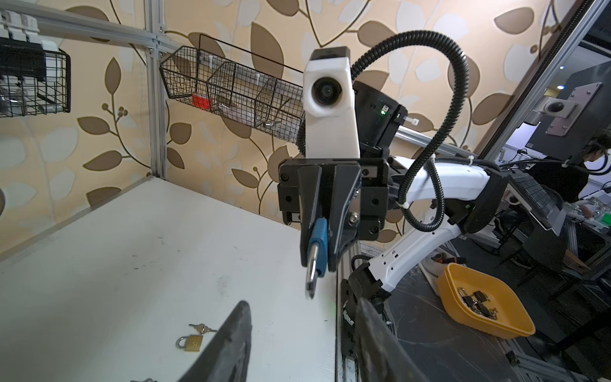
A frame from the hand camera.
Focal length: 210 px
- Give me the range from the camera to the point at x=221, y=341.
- That's 7.0 cm.
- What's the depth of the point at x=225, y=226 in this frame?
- 67.8 cm, roughly.
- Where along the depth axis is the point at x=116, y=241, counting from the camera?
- Maybe 52.7 cm.
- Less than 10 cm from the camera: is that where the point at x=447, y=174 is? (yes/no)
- no
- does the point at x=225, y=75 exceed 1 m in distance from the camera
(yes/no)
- no
